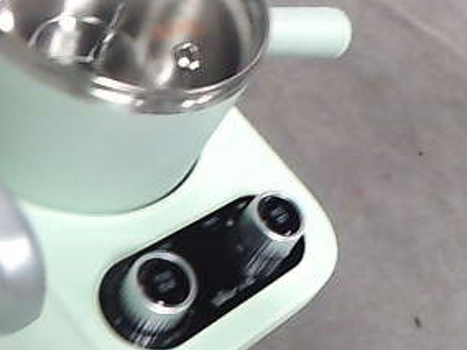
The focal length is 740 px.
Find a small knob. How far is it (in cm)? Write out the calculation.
Position in the image: (270, 221)
Endpoints: (243, 257), (293, 202)
Apparent span = √((293 - 243)² + (257 - 202)²) = 74 px
Physical span ≈ 4.2 cm
Depth = focal length × physical span / apparent span = 740 × 4.2 / 74 = 42.0 cm
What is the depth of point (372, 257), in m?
0.52
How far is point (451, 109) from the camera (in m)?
0.67
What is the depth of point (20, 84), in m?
0.31
